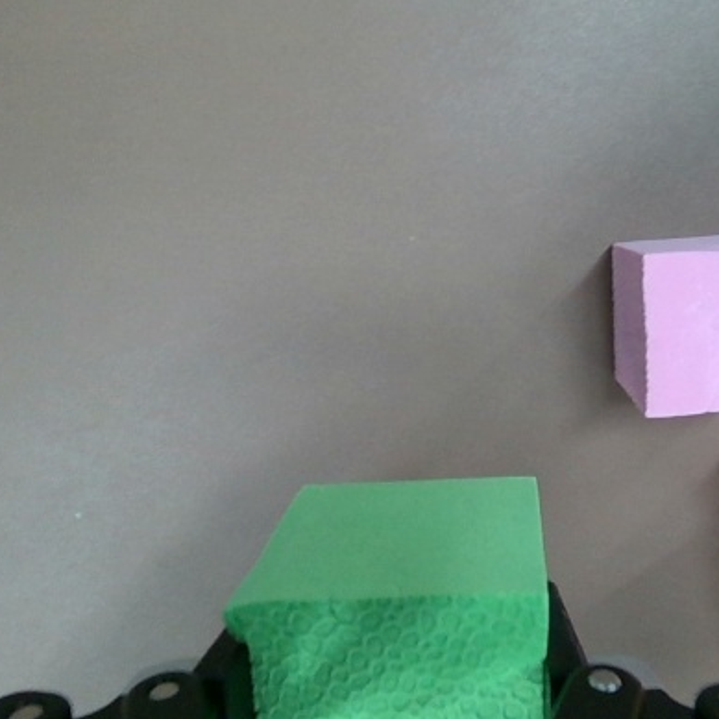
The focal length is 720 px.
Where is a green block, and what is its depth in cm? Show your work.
Position in the image: (392, 609)
Opposite edges: (239, 636), (546, 636)
Span in pixels = 546 - 239 = 307 px
Actual span ≈ 5.6 cm
Depth = focal length * actual span / span in pixels = 720 * 5.6 / 307 = 13.1 cm
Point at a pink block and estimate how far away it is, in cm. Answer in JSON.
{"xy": [716, 313], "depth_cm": 25.5}
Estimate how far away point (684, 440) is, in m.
0.33
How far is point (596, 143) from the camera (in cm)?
29.8
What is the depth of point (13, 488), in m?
0.34
